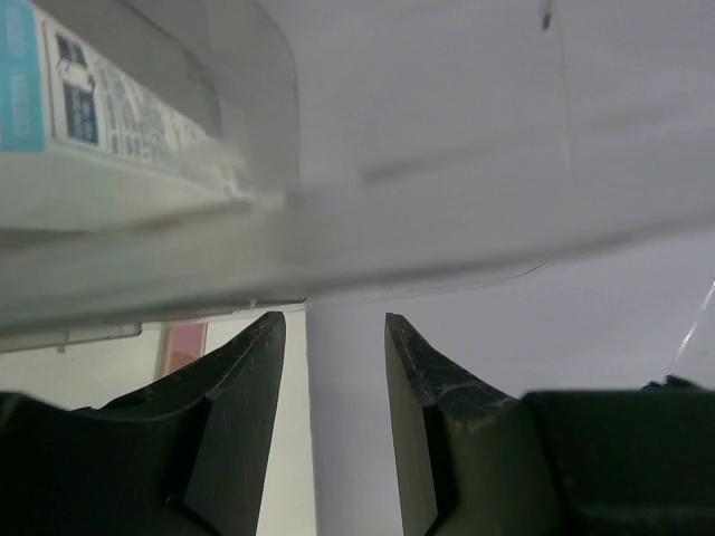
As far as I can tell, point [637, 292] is 59 cm from the camera.
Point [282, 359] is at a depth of 15 cm.
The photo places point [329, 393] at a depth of 69 cm.
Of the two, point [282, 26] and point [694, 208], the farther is point [694, 208].
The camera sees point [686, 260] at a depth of 57 cm.
